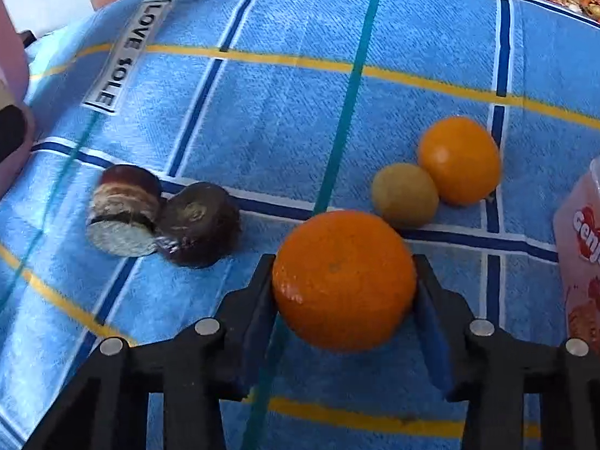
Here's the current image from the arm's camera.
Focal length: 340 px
If a robot told to pick up whichever of the dark round fruit @ <199, 222> or the brown-green round fruit @ <405, 197> is on the left grabbed the wrong one, which did it grab?
Answer: the brown-green round fruit
If the arm picks up the dark round fruit @ <199, 222> and sets it down on the brown-green round fruit @ <405, 197>, is its sideways motion in the image leftward?
Answer: no
